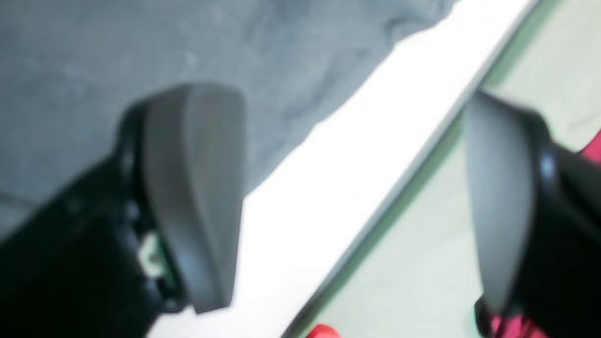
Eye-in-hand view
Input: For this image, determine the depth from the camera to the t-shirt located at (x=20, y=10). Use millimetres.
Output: about 133 millimetres
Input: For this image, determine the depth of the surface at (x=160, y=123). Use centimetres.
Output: about 8 centimetres
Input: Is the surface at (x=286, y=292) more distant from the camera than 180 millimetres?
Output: yes
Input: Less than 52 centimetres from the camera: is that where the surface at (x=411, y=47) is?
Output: yes
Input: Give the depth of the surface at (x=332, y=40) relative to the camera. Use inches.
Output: about 8 inches
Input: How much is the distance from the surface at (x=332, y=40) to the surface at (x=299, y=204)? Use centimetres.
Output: about 8 centimetres
